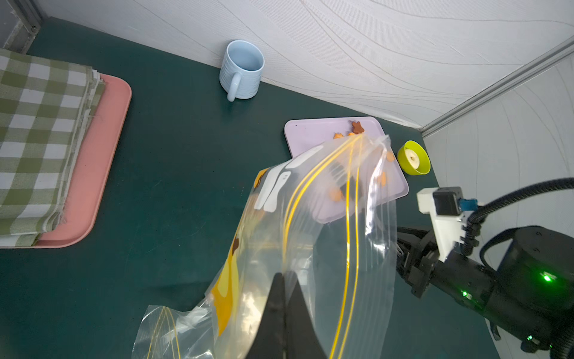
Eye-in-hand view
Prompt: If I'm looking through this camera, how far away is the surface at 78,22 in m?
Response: 0.430 m.

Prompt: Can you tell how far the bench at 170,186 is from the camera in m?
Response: 0.386 m.

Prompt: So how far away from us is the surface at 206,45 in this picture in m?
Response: 0.487 m.

